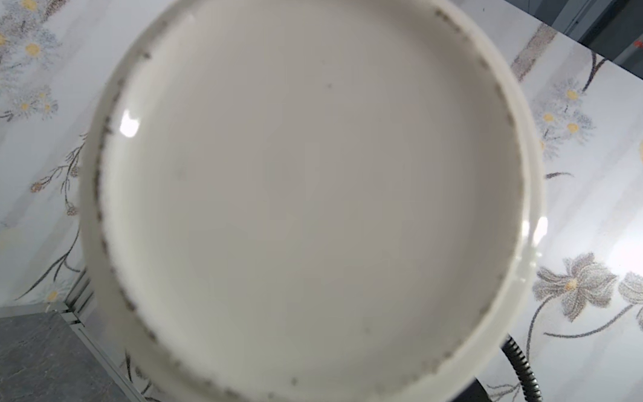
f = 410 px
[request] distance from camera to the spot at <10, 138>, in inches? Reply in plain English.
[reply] The distance from the camera to the spot at <10, 138> is 20.6 inches.
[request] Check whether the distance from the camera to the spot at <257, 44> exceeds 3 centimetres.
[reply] Yes.
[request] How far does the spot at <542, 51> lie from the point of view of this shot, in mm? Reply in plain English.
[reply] From the viewpoint of this photo, the spot at <542, 51> is 746 millimetres away.
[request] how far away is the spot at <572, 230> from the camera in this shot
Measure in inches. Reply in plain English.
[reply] The estimated depth of the spot at <572, 230> from the camera is 27.7 inches.
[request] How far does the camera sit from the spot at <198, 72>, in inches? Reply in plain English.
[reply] The z-distance from the camera to the spot at <198, 72> is 2.4 inches.
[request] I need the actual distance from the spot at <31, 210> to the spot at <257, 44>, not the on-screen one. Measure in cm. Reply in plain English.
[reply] The 3D distance between the spot at <31, 210> and the spot at <257, 44> comes to 71.9 centimetres.
